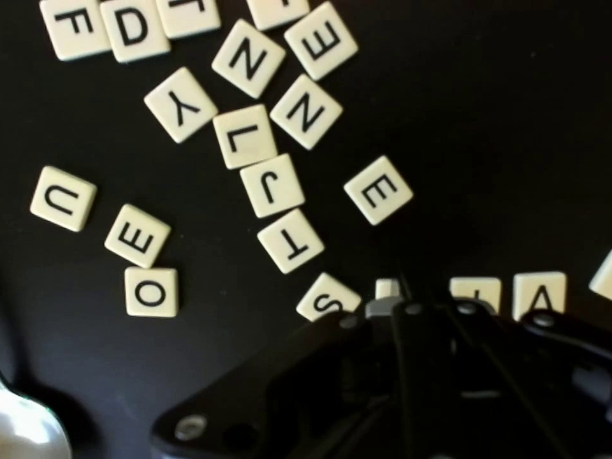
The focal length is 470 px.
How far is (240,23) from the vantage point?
6.28 inches

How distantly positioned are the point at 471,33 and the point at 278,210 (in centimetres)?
9.0

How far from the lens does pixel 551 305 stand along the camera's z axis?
0.578ft

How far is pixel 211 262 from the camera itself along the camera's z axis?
0.182 m

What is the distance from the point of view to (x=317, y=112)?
16.4cm

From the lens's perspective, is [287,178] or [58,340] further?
[58,340]

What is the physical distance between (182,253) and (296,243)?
4.4 cm

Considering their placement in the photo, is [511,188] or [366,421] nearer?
[366,421]

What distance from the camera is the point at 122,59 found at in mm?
165

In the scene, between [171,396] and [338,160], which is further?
[171,396]

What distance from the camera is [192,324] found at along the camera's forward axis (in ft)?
0.614

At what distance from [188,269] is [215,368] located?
43mm

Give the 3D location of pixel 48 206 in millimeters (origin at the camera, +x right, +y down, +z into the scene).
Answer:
(-94, -8, 177)

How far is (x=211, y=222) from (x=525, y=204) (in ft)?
0.383

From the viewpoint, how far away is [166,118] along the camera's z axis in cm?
16.8

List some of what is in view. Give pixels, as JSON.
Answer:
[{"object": "half-hidden tile", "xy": [387, 289]}, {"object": "partly covered letter tile", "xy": [477, 289]}]

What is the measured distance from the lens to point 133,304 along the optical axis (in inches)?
7.26

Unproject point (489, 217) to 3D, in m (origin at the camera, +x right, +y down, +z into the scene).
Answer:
(0.068, -0.005, 0.170)
